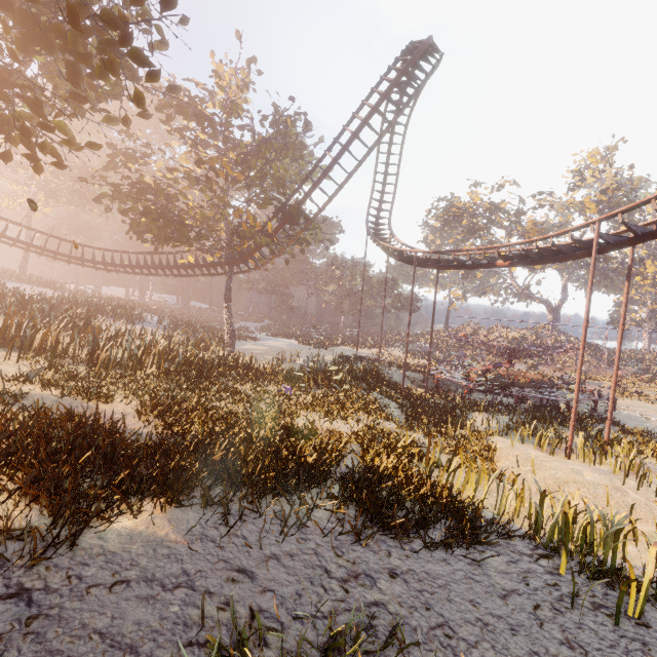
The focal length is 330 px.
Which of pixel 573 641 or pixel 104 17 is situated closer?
pixel 573 641

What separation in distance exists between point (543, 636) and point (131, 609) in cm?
443

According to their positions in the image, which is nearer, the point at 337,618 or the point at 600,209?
the point at 337,618

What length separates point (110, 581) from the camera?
3.28 m

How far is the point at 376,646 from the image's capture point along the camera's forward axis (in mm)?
3209

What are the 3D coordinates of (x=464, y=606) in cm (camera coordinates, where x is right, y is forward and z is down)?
(165, 398, 337)

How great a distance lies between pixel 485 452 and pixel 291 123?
76.7 ft

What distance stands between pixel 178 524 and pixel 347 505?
2520mm

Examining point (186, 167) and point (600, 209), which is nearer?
point (186, 167)

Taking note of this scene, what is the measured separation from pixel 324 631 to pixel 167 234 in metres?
22.2

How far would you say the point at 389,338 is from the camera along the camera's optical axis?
5269 centimetres

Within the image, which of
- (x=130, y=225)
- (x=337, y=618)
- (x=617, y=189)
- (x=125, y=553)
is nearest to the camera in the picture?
(x=337, y=618)

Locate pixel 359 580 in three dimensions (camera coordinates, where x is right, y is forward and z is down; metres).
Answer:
(0.39, 4.05, 3.11)

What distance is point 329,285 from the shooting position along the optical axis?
262 ft

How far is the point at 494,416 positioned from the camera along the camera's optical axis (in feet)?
62.1

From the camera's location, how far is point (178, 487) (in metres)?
4.77

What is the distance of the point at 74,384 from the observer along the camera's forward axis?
890 cm

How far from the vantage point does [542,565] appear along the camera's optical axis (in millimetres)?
5203

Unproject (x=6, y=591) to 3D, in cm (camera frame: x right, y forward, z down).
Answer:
(-288, 294, 235)

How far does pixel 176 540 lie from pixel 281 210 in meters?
20.4

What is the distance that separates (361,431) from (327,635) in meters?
7.62

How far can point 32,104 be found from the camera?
7.00m

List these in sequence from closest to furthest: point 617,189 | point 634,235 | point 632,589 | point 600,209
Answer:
point 632,589 → point 634,235 → point 617,189 → point 600,209
